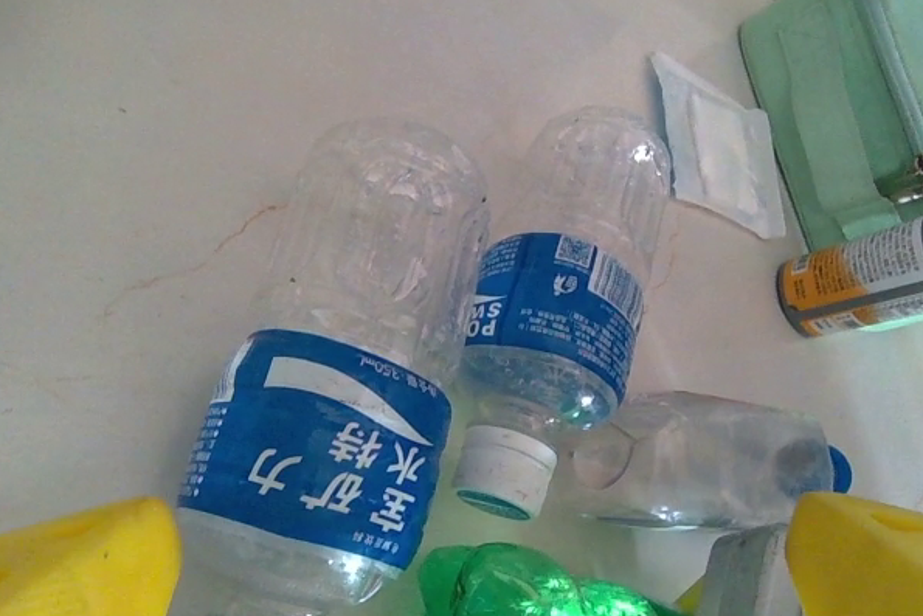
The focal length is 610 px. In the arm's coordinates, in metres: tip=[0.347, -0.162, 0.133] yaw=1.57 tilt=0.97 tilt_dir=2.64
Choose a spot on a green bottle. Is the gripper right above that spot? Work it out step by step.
Green bottle: pixel (506, 610)
Where the gripper would land: (341, 530)
Gap right in the picture ≈ 0.055 m
Gap up in the picture ≈ -0.021 m
Picture right, in the arm's axes = (cos(yaw), sin(yaw)) = (cos(1.57), sin(1.57)) = (0.001, 1.000)
Picture up, in the arm's axes = (-sin(yaw), cos(yaw)) = (-1.000, 0.001)
Move = gap right × picture right + gap up × picture up = 0.055 × (0.001, 1.000) + (-0.021) × (-1.000, 0.001) = (0.021, 0.055) m
Target = tip + move = (0.347, -0.162) + (0.021, 0.055) = (0.368, -0.107) m
Distance to move = √(0.021² + 0.055²) = 0.059 m
Lined up (within 0.02 m)? 0.059 ≥ 0.02, so no
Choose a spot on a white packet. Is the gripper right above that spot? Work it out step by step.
White packet: pixel (720, 138)
Where the gripper would land: (341, 530)
Gap right in the picture ≈ 0.257 m
Gap up in the picture ≈ 0.231 m
Picture right, in the arm's axes = (cos(yaw), sin(yaw)) = (cos(1.57), sin(1.57)) = (0.001, 1.000)
Picture up, in the arm's axes = (-sin(yaw), cos(yaw)) = (-1.000, 0.001)
Move = gap right × picture right + gap up × picture up = 0.257 × (0.001, 1.000) + 0.231 × (-1.000, 0.001) = (-0.231, 0.257) m
Target = tip + move = (0.347, -0.162) + (-0.231, 0.257) = (0.116, 0.095) m
Distance to move = √((-0.231)² + 0.257²) = 0.346 m
Lined up (within 0.02 m)? 0.346 ≥ 0.02, so no
